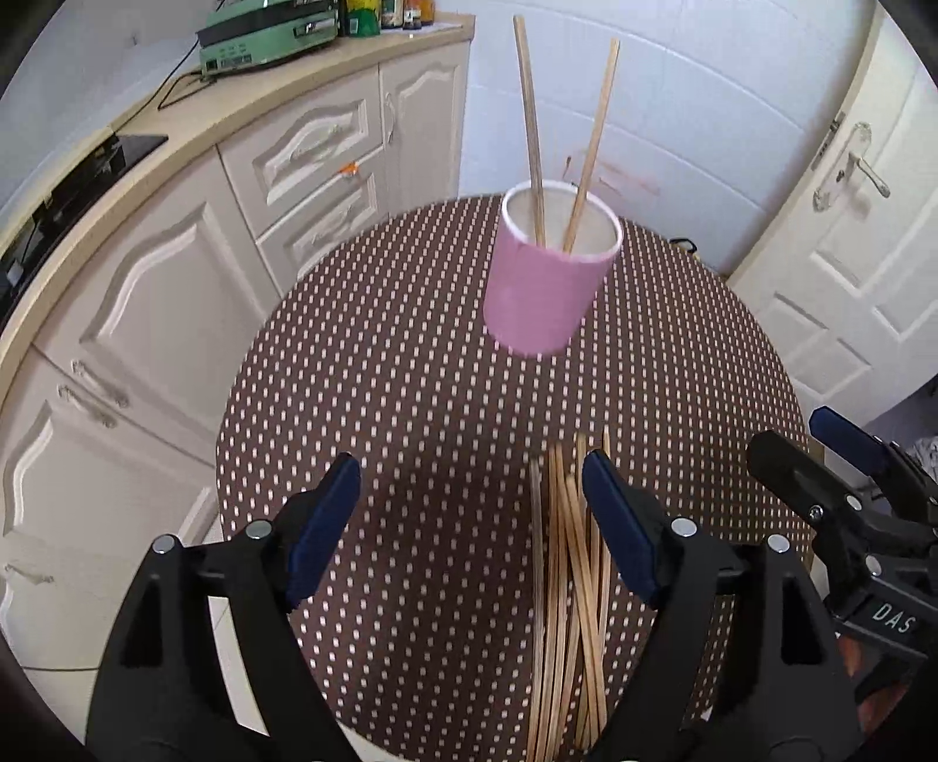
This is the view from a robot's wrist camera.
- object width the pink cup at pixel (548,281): 72 mm.
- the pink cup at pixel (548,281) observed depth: 209 mm.
